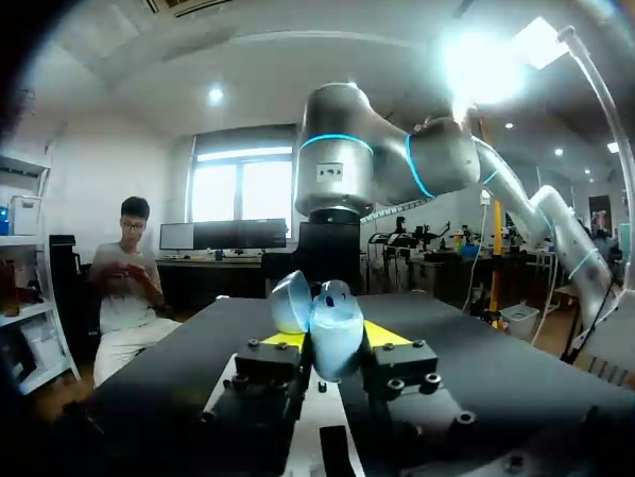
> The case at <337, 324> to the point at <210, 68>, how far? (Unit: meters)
2.43 m
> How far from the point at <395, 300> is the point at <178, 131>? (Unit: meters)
3.35 m
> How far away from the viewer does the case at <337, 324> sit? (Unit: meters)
0.10 m
